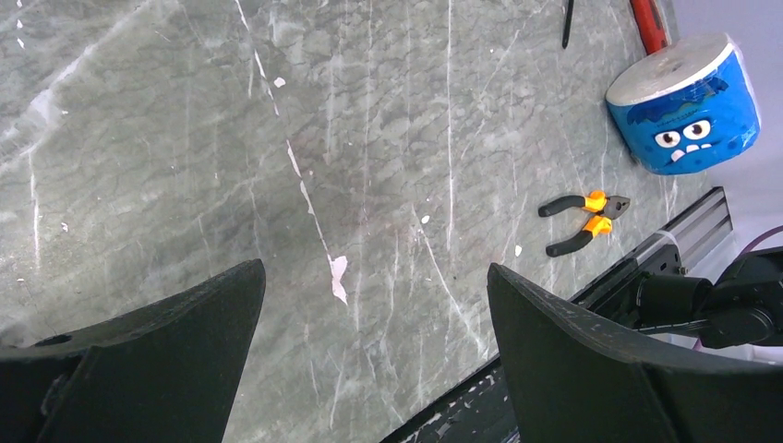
### The blue monster-print roll at x=680, y=101 is on the left or the right of the end effector?
right

### find the forward offset of the blue monster-print roll at x=680, y=101 from the fingertips along the approach axis
Use inches.
9.8

